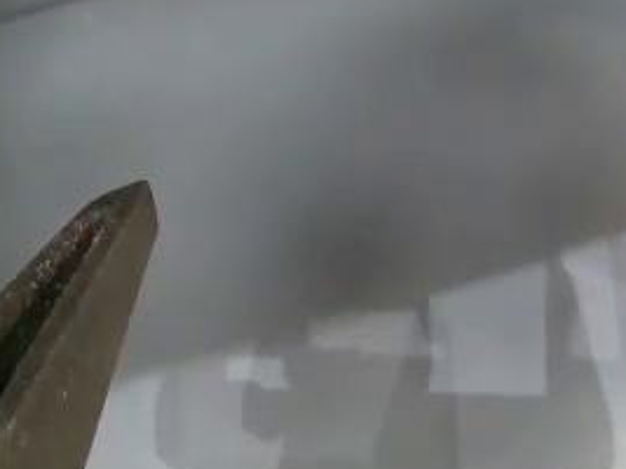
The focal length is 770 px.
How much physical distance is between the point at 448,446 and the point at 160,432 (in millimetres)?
88

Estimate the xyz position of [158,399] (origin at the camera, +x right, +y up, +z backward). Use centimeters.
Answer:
(-4.8, -5.2, -24.4)

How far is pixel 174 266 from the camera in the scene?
0.867ft

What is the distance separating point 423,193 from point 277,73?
7.5 cm

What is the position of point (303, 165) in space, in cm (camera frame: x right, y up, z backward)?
(-0.2, 2.5, -27.7)

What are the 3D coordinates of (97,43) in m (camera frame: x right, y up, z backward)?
(-0.083, 0.075, -0.312)

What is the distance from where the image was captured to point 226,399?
0.242 metres

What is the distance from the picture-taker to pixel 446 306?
0.247m

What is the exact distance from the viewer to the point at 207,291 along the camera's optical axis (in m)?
0.259

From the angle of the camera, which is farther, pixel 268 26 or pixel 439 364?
pixel 268 26

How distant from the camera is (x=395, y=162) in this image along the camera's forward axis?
273 mm

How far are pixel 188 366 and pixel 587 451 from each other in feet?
0.415

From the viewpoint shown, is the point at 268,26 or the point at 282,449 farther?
the point at 268,26

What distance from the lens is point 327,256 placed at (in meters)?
0.260

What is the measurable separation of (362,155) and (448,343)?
0.250 feet

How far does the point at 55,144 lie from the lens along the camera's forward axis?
0.292 meters

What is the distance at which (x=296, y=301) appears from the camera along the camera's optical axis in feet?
0.832

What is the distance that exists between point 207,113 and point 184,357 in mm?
94

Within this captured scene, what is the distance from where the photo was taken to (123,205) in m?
0.120

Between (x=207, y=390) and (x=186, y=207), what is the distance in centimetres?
6.7

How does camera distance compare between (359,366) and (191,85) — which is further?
(191,85)
